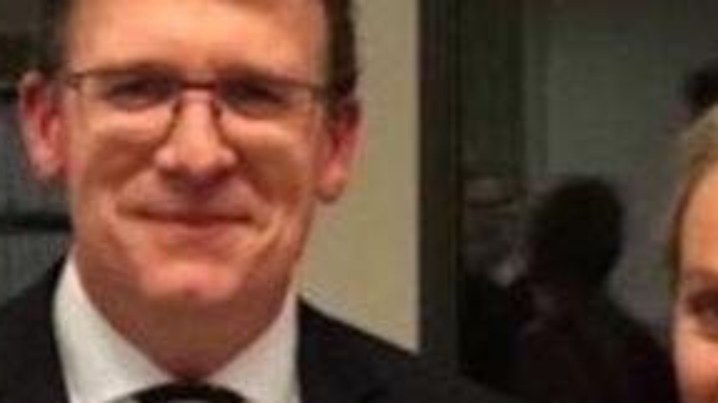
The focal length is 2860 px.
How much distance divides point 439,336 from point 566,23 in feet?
1.49

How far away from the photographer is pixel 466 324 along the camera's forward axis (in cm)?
339

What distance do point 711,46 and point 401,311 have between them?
22.3 inches

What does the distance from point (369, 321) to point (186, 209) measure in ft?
4.98

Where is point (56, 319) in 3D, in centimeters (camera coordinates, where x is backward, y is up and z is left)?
(-187, -8, 20)

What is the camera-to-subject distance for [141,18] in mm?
1742

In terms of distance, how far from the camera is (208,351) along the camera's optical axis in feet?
5.96

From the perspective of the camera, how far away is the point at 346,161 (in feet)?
6.02

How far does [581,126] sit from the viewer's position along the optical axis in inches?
139

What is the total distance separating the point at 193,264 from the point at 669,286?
423 mm

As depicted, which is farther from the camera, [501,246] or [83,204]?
[501,246]

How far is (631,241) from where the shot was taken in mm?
3497

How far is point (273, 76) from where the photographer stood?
5.74 ft

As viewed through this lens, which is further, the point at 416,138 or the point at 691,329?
the point at 416,138

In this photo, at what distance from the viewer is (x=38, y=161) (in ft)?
5.97

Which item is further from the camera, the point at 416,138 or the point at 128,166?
the point at 416,138

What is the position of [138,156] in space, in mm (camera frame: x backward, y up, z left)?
(-1737, 27, 133)

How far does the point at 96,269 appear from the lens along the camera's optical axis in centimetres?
180

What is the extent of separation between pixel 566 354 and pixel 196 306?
180cm

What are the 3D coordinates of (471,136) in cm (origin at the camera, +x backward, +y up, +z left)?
(-340, 8, -13)

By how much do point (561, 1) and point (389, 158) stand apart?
411mm
